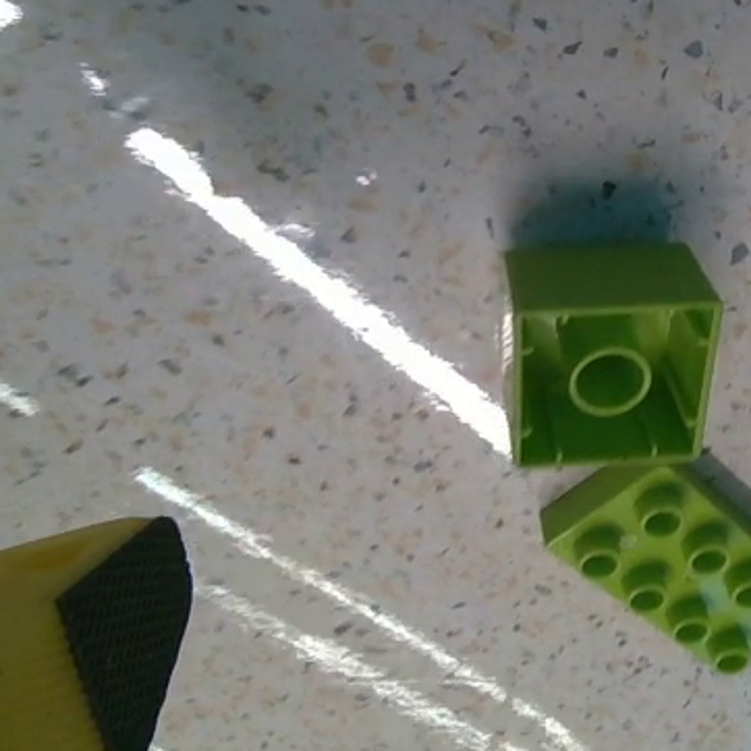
How much approach distance remains between the fingertips and the flat studded plate at (x=683, y=563)? I need it in centimetres. Tell me briefly.
5.5cm in the pointing direction.
How far forward is the upside-down square brick at (x=615, y=357), measured from the fingertips along where the gripper points? I need it in centimetres. Tell me briefly.
The upside-down square brick at (x=615, y=357): 4.5cm.
Find the gripper displacement, left-right and up-down in the camera view, that aligns it with the flat studded plate at (x=683, y=563). I need it in centimetres. Tell me briefly.
Adjust 3.7cm right and 5.9cm down.
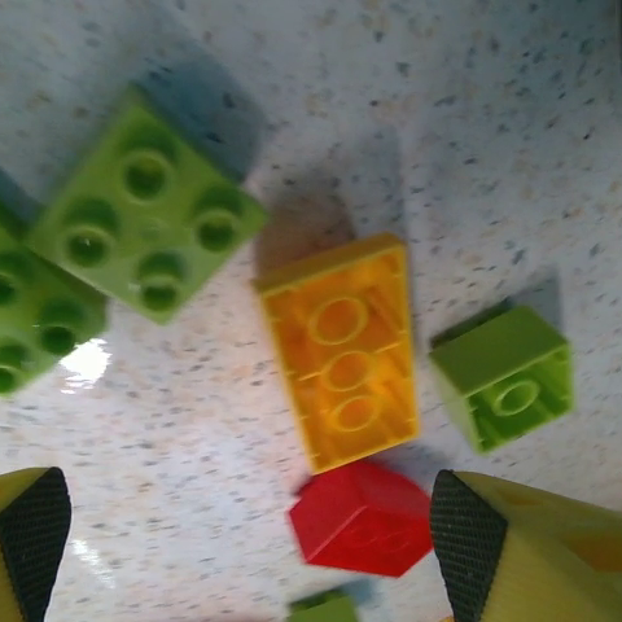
How much approach distance remains between the fingertips and the red brick at (x=359, y=518)? I need it in centimetres. Tell me briefly.
4.3cm in the pointing direction.
How far forward is the orange brick at (x=340, y=357), measured from the fingertips along where the gripper points? I need it in centimetres. Tell me briefly.
The orange brick at (x=340, y=357): 3.3cm.
Find the gripper displacement, left-right and up-down in the camera view, that aligns it with the red brick at (x=359, y=518). I need it in centimetres. Tell me briefly.
Adjust 3.4cm right and 5.6cm down.
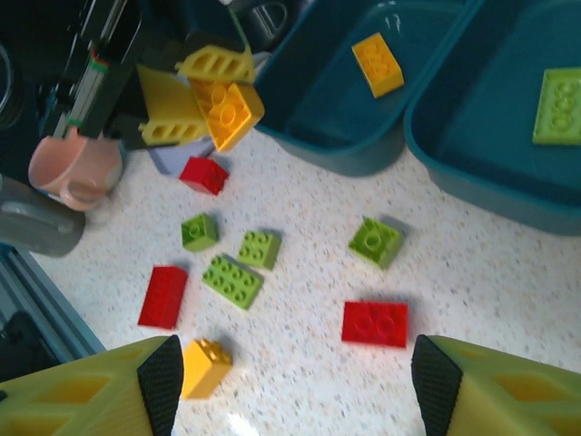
How much approach distance remains between the fingertips and the orange-yellow lego at (x=205, y=367)? I need it in centimetres. Tell me briefly.
14.3cm in the pointing direction.
How far forward is the green lego at (x=375, y=242), measured from the fingertips along where the gripper points? I need it in centimetres. Tell me briefly.
The green lego at (x=375, y=242): 18.5cm.
Find the gripper displacement, left-right and up-down in the camera view, that aligns it with the orange-yellow lego at (x=205, y=367). I need it in centimetres. Tell me briefly.
Adjust 7.4cm left and 16.8cm down.
